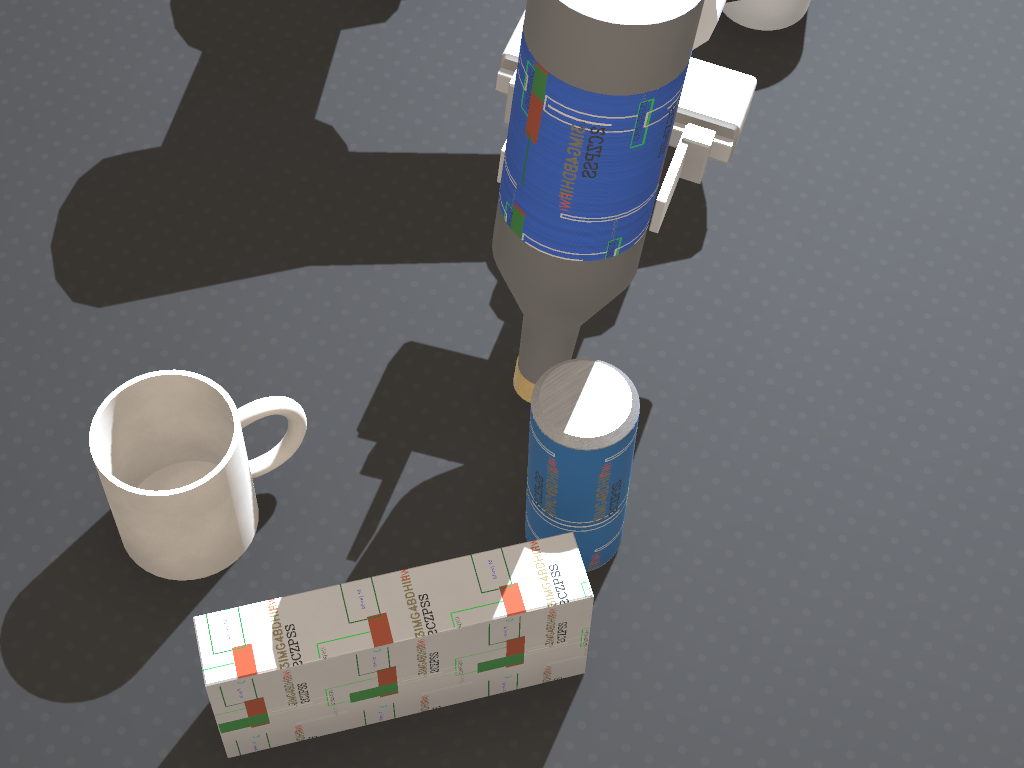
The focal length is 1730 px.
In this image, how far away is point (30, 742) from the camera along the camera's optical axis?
87.5cm

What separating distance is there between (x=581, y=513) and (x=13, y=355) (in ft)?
1.185

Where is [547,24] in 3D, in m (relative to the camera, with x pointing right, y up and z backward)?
(0.015, 0.153, -0.735)

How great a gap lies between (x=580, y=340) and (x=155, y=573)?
280 millimetres

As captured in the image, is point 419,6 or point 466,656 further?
point 419,6

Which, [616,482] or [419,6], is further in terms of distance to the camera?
[419,6]

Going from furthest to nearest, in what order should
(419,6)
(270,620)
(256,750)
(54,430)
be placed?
1. (419,6)
2. (54,430)
3. (256,750)
4. (270,620)

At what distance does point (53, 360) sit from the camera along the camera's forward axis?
3.300 feet

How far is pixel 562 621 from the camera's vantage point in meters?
0.841

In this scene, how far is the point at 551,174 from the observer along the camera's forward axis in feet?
2.604

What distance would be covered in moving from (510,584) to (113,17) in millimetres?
548

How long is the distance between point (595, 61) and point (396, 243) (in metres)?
0.346

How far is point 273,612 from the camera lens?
2.688 ft

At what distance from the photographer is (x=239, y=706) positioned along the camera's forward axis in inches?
32.49

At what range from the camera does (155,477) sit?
0.958 metres

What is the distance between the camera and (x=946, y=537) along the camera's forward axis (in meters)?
0.949

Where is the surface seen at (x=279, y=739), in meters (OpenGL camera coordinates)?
(-0.117, -0.179, -0.868)
